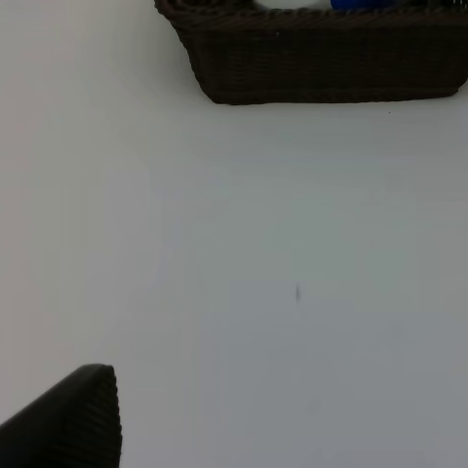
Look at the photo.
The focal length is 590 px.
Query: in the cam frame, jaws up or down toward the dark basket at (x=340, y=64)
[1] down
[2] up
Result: 2
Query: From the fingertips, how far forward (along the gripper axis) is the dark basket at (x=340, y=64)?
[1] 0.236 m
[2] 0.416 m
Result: 2
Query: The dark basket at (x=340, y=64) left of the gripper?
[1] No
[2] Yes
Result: 1
